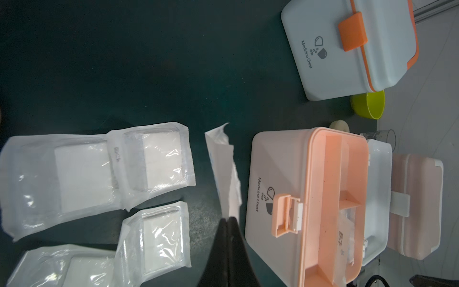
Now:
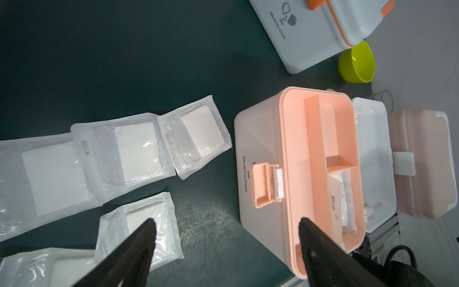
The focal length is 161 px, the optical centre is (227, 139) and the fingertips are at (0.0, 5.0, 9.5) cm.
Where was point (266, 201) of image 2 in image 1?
[283, 231]
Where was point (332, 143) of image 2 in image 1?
[343, 179]
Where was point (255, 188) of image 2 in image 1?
[277, 218]
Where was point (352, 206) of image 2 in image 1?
[353, 240]
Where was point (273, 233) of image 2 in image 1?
[283, 259]
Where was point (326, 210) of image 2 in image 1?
[332, 243]
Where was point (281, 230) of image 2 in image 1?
[292, 259]
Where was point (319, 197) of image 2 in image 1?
[327, 230]
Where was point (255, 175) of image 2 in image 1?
[278, 206]
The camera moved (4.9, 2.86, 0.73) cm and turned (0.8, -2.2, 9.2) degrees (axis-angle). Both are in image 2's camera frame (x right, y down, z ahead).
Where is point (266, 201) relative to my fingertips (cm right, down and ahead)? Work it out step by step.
Match in image 1: (283, 231)
Lens distortion: small
Without the rotation = (283, 231) rotated by (-0.8, 2.2, -9.2) degrees = (305, 225)
Shift in x = 305 - 266 = 39 px
Pixels from centre = 305 - 227 = 78 px
Depth = (focal length × move right - pixels from centre × move ahead) / shift = (161 × 4.9 - 78 × 0.73) / 39 = (788.9 - 56.94) / 39 = 731.96 / 39 = 18.8 cm
Right of the camera ≈ 4.6 cm
Down from the camera ≈ 6.8 cm
Offset = (right, down, depth) - fingertips = (4.6, 6.8, 18.8) - (0.0, 5.0, 9.5) = (4.6, 1.8, 9.3) cm
Would the fingertips close on that exact spot? no
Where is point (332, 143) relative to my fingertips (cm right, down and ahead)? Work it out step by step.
Match in image 1: (343, 179)
Lens distortion: small
Without the rotation = (343, 179) rotated by (-0.8, 2.2, -9.2) degrees = (358, 162)
Shift in x = 358 - 332 = 26 px
Pixels from centre = 358 - 227 = 131 px
Depth = (focal length × move right - pixels from centre × move ahead) / shift = (161 × 4.9 - 131 × 0.73) / 26 = (788.9 - 95.63) / 26 = 693.27 / 26 = 26.7 cm
Right of the camera = (x - centre x) × depth / focal length = (332 - 227) × 26.7 / 161 = 17.4 cm
Down from the camera = (y - centre y) × depth / focal length = (143 - 139) × 26.7 / 161 = 0.7 cm
Offset = (right, down, depth) - fingertips = (17.4, 0.7, 26.7) - (0.0, 5.0, 9.5) = (17.4, -4.3, 17.2) cm
Would the fingertips close on that exact spot? no
